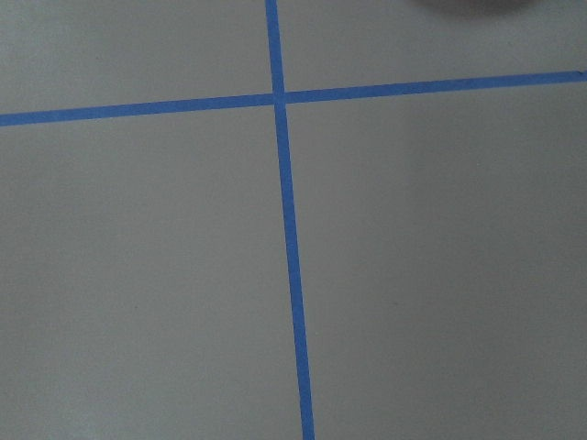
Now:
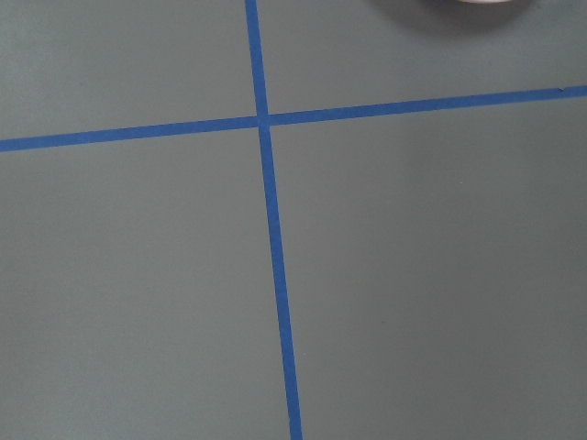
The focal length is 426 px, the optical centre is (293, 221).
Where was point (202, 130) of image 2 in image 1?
[217, 107]
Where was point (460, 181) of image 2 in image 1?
[477, 162]
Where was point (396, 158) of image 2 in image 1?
[413, 138]
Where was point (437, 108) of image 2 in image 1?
[455, 89]
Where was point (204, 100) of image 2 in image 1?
[219, 76]
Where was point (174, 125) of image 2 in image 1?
[190, 101]
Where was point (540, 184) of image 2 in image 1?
[558, 168]
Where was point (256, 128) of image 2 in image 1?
[271, 106]
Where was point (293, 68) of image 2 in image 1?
[311, 45]
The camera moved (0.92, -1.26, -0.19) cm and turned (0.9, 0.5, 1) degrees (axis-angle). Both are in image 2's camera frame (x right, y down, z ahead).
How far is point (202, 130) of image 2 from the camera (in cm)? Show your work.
Same point in image 1: (217, 107)
Lens distortion: small
With the camera's turn undone = (217, 107) rotated by (-0.9, -0.5, -1) degrees = (212, 115)
Parallax in y = 115 - 130 = -15 px
Pixels from centre = 115 - 221 = -106 px
Depth = (focal length × move down - pixels from centre × move ahead) / parallax = (426 × (-1.26) - (-106) × (-0.19)) / (-15) = (-536.76 - 20.14) / (-15) = -556.9 / (-15) = 37.1 cm
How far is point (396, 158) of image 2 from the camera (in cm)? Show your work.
Same point in image 1: (413, 138)
Lens distortion: small
With the camera's turn undone = (413, 138) rotated by (-0.9, -0.5, -1) degrees = (407, 143)
Parallax in y = 143 - 158 = -15 px
Pixels from centre = 143 - 221 = -78 px
Depth = (focal length × move down - pixels from centre × move ahead) / parallax = (426 × (-1.26) - (-78) × (-0.19)) / (-15) = (-536.76 - 14.82) / (-15) = -551.58 / (-15) = 36.8 cm
